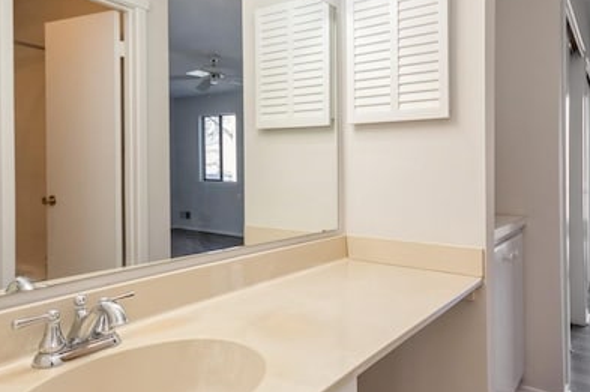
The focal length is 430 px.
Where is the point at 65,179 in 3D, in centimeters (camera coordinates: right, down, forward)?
(-56, -4, 105)

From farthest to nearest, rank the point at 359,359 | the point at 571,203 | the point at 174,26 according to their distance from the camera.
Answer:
the point at 571,203 > the point at 174,26 > the point at 359,359

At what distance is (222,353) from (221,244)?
0.46 m

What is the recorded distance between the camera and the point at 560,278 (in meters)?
2.10

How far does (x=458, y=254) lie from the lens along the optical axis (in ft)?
4.82

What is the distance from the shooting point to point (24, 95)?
96cm

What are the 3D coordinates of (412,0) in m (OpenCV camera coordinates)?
(0.42, -0.70, 1.49)

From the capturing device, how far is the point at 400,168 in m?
1.61

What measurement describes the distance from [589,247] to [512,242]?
2.77 meters

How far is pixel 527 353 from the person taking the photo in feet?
7.16

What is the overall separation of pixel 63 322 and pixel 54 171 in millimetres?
352

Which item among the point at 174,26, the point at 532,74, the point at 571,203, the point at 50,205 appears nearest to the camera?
the point at 50,205

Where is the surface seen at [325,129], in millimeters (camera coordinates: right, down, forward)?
(125, -275, 1746)

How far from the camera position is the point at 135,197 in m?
1.20

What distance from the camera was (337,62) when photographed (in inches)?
69.1

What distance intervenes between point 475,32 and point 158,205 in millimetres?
1160

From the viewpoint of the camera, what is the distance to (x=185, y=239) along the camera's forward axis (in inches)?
50.2

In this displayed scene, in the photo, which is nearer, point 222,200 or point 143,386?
point 143,386

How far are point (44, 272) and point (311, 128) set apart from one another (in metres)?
1.07

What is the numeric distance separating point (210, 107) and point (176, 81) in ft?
0.51

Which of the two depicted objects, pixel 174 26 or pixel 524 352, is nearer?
pixel 174 26

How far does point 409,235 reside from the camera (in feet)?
5.24

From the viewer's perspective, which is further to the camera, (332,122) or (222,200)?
(332,122)
